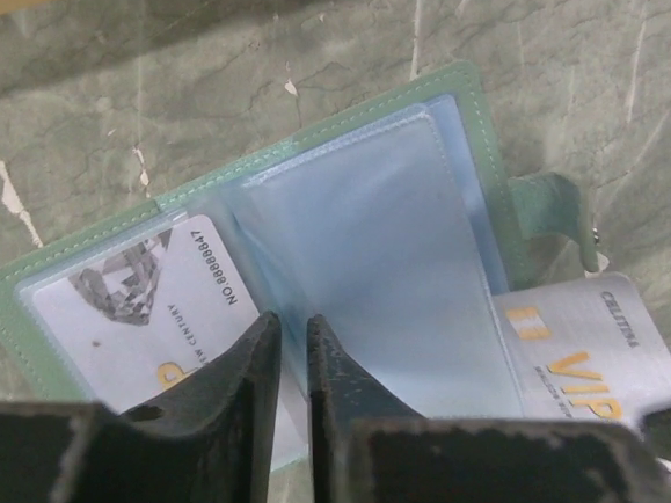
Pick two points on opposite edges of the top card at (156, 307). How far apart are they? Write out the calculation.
Physical size ≈ 6.0 cm
Edge pixels: (65, 355), (235, 267)
Size in pixels = √((235 - 65)² + (355 - 267)²) = 191 px
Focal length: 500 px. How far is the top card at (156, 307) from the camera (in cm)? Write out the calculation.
Depth = focal length × physical size / size in pixels = 500 × 6.0 / 191 = 15.7 cm
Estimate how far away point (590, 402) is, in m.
0.137
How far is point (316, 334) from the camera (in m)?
0.123
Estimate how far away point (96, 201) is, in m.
0.144
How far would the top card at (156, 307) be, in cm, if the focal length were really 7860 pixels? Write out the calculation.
Depth = focal length × physical size / size in pixels = 7860 × 6.0 / 191 = 246.9 cm
